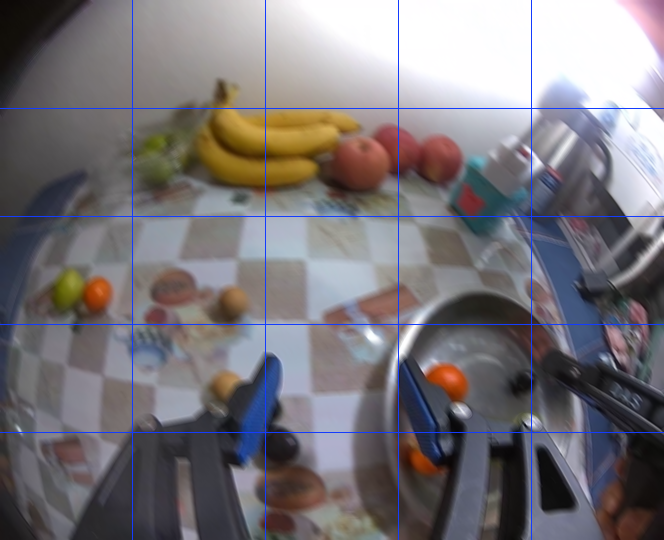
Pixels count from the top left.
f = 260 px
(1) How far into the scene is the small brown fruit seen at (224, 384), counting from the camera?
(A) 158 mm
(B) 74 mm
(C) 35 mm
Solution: A
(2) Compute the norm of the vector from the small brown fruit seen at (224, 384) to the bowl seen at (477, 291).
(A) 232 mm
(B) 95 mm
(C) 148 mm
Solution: A
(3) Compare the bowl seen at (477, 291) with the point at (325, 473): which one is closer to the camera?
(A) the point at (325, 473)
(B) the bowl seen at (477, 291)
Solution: A
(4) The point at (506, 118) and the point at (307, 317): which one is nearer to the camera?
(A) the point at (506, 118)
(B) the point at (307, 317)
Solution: B
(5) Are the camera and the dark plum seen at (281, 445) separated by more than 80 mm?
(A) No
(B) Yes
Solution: B
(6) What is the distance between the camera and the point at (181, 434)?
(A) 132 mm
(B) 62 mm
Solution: B
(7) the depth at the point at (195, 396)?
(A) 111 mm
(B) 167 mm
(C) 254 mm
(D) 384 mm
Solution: B
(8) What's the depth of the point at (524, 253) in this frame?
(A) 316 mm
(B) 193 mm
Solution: A
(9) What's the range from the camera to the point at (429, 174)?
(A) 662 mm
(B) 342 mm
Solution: B
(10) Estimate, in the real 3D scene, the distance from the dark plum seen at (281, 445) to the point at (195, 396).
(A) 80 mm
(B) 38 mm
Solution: A
